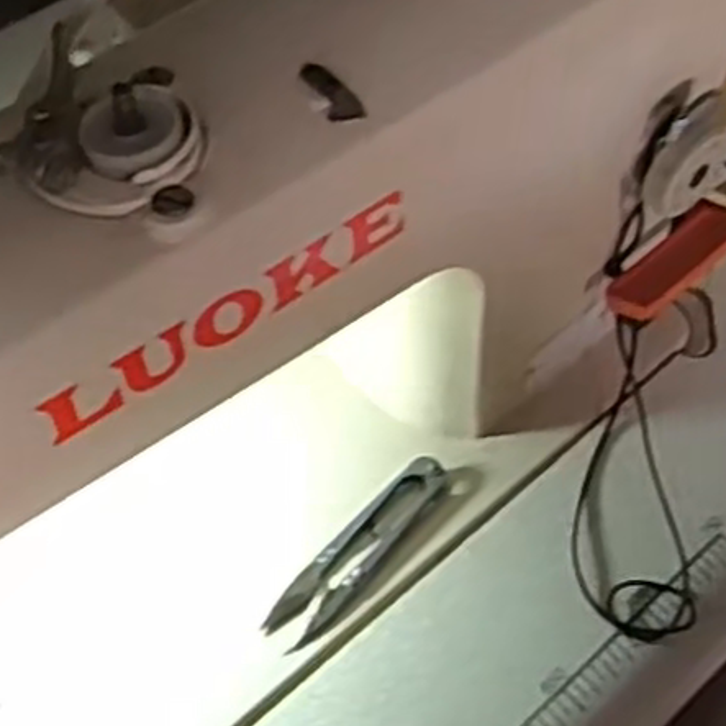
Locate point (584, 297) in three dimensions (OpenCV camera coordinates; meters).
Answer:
(0.098, -0.029, 0.515)

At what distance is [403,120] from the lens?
350 millimetres

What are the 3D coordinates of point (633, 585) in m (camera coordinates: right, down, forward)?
(0.115, 0.094, 0.493)

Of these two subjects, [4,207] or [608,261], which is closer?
[4,207]

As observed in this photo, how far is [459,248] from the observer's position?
0.411 meters

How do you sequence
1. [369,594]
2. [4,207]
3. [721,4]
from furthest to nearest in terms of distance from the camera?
[369,594]
[721,4]
[4,207]

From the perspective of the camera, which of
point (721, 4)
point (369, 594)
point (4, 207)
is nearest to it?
point (4, 207)

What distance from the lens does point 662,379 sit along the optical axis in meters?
0.545

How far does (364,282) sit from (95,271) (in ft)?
0.307

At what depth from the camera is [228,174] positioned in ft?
1.084

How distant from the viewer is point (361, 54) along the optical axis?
35.6cm

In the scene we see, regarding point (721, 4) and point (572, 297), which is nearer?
point (721, 4)

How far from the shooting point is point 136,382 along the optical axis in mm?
336

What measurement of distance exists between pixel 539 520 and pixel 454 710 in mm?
93

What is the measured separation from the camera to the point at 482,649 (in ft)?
1.572

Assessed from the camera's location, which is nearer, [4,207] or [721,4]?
[4,207]

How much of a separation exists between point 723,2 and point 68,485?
0.294m

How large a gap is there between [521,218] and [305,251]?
0.380 feet

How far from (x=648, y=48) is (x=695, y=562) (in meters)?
0.217

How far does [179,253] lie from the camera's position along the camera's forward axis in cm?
32.2

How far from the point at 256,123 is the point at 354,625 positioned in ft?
0.756

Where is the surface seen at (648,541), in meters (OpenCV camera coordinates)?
(0.123, 0.077, 0.503)

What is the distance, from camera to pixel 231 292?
1.117ft
